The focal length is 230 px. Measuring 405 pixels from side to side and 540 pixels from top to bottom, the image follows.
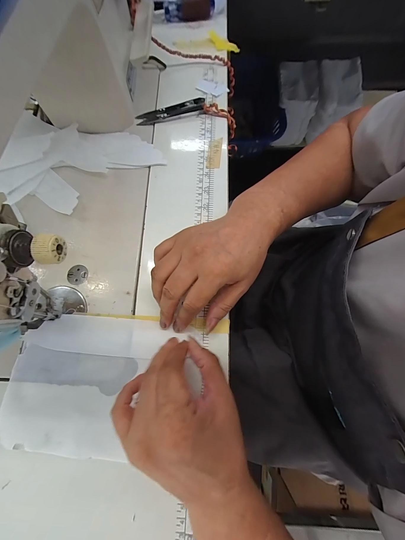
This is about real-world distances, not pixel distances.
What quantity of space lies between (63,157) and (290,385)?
0.430 meters

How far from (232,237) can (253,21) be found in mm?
692

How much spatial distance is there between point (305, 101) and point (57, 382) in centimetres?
99.5

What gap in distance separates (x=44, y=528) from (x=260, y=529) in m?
0.193

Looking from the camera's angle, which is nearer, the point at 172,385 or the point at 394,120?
the point at 172,385

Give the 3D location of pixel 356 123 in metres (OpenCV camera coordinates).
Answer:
(0.190, -0.181, 0.279)

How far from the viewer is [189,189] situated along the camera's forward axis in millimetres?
302

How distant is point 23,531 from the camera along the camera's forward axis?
201mm

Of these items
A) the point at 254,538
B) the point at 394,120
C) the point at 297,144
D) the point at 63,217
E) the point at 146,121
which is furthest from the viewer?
the point at 297,144

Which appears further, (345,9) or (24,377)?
(345,9)

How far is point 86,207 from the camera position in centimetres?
29.2

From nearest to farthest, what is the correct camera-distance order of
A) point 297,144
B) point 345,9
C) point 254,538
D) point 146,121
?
point 254,538 → point 146,121 → point 345,9 → point 297,144

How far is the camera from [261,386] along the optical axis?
30.0cm

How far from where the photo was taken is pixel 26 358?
24.1cm

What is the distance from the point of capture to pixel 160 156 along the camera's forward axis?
1.028 feet

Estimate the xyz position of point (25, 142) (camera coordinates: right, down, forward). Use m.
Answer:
(-0.237, -0.170, 0.302)

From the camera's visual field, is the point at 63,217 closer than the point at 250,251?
No

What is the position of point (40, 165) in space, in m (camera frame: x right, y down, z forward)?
(-0.217, -0.141, 0.303)

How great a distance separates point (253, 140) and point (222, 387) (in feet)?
2.550

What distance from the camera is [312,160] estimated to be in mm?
273

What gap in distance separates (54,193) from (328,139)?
0.353 meters

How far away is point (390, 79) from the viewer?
860mm

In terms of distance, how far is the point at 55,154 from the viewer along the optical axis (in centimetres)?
30.3
